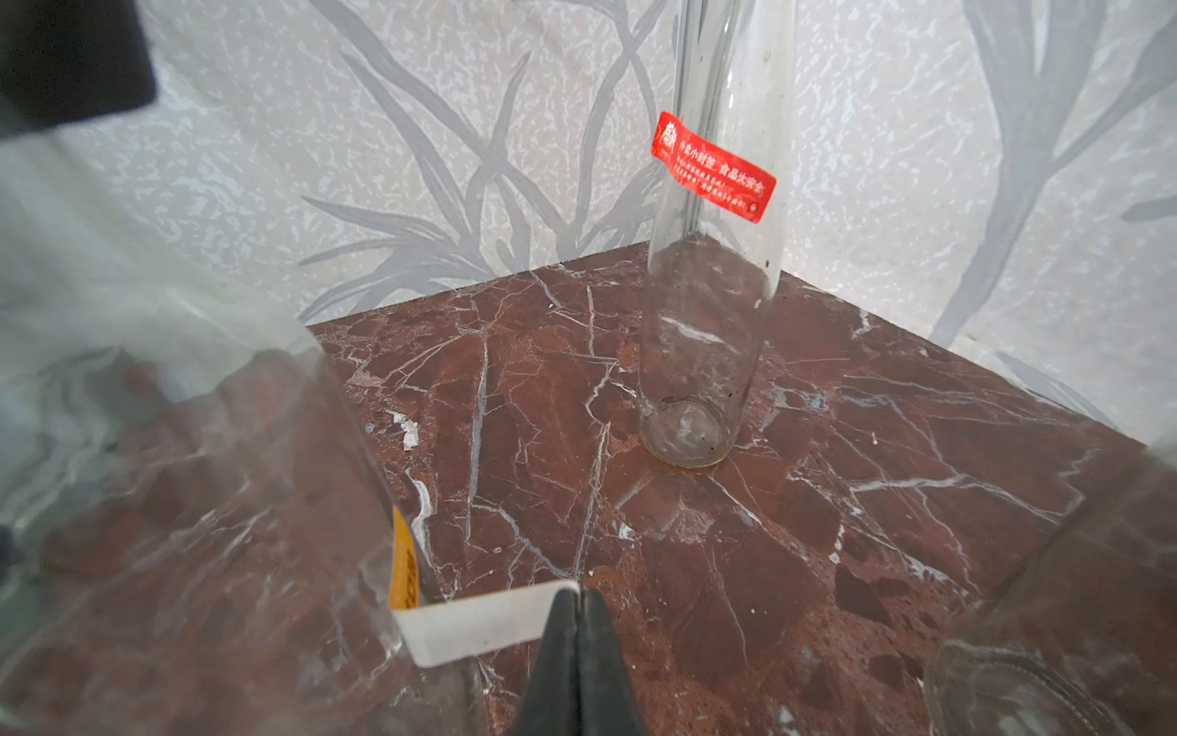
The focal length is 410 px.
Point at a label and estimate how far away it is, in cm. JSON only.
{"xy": [713, 172], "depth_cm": 19.1}
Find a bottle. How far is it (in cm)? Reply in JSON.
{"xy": [717, 241], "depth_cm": 20.4}
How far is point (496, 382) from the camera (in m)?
0.373
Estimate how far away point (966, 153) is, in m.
0.360
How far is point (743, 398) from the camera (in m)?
0.263
